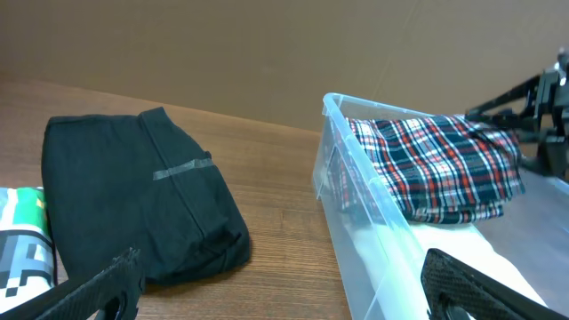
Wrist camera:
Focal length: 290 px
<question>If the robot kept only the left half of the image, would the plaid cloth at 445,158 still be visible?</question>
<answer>No.</answer>
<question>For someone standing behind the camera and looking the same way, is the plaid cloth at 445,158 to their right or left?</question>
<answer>Right.</answer>
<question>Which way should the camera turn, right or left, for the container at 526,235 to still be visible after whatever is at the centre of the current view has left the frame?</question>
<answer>Right.</answer>
